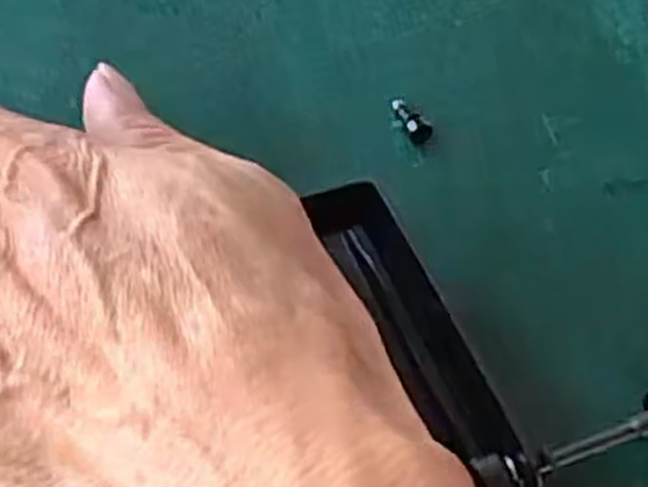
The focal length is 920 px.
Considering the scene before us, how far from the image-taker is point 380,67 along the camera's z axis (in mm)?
267

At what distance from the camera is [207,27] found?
0.27 m

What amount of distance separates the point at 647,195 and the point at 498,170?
3.8cm

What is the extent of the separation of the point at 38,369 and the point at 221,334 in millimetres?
34

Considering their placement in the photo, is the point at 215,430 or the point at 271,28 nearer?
the point at 215,430

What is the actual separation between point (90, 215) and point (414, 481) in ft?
0.26

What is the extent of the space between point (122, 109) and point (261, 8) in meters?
0.08

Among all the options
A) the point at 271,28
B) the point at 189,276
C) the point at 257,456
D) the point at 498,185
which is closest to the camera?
the point at 257,456

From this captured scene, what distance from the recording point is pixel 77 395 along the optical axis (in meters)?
0.15

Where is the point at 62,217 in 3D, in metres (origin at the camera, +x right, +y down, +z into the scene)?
(-0.049, -0.005, 0.171)

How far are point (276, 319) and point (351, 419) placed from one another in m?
0.02

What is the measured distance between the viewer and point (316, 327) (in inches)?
6.15

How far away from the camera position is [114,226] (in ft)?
0.56

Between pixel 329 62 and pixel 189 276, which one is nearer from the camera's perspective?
pixel 189 276

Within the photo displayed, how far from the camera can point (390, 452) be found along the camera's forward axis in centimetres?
13.7

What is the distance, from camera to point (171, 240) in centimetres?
16.4

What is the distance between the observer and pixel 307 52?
27.0 cm

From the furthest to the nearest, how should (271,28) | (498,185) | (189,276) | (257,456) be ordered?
(271,28)
(498,185)
(189,276)
(257,456)

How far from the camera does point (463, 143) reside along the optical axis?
254 millimetres

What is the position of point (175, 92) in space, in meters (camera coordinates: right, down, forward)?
(-0.043, -0.043, 0.263)

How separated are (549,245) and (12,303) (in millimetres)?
136

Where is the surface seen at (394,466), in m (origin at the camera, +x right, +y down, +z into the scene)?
(0.010, 0.032, 0.135)

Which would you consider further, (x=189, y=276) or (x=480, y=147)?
(x=480, y=147)
